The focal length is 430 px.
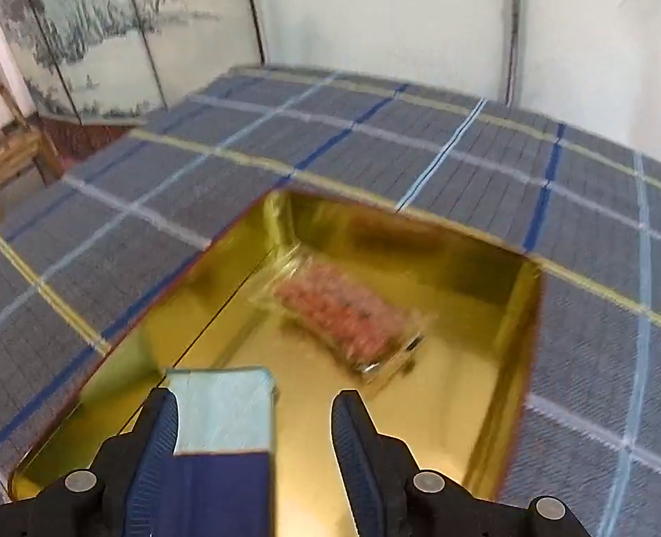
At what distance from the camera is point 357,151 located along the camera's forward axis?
40.1cm

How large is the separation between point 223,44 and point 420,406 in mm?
912

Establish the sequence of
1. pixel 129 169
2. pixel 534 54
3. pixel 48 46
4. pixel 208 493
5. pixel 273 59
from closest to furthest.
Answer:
pixel 208 493, pixel 129 169, pixel 534 54, pixel 273 59, pixel 48 46

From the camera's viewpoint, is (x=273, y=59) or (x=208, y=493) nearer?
(x=208, y=493)

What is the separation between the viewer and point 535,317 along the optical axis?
0.628ft

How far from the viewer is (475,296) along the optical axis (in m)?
0.253

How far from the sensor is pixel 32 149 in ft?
4.784

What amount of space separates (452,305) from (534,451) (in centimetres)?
10.3

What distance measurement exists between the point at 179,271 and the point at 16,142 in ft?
5.854

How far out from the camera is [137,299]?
0.272 m

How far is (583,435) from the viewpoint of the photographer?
0.191 meters

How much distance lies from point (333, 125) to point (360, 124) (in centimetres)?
2.9

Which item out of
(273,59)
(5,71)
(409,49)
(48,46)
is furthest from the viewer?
(5,71)

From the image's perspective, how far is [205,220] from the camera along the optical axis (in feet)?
1.090

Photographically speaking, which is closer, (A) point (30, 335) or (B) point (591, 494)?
(B) point (591, 494)

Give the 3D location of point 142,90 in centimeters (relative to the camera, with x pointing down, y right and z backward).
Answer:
(-57.5, -57.0, -117.5)

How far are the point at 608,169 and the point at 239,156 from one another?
391mm

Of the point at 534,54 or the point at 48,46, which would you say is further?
the point at 48,46

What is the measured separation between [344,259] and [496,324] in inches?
4.26

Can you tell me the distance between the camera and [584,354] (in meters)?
0.228

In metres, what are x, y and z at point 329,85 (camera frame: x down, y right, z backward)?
(-0.246, 0.006, -0.541)

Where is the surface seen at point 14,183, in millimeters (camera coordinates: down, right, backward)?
(-405, -1374, -1486)

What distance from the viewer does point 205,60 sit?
934 millimetres
